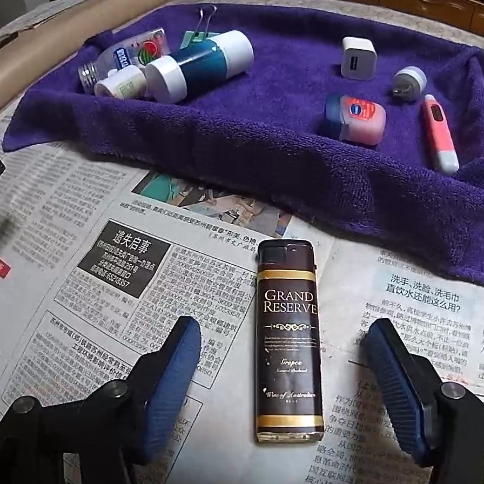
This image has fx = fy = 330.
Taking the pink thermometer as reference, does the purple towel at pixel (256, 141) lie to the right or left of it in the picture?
Left.
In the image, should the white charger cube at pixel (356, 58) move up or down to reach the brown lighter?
Down.
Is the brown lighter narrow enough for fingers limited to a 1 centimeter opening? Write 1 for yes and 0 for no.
0
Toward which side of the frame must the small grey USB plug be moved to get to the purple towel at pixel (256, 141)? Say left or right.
Left.
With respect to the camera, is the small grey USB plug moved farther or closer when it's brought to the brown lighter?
Closer.
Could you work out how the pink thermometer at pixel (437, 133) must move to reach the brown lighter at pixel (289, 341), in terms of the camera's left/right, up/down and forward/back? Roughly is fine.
9 centimeters to the left; 10 centimeters down; 6 centimeters back.
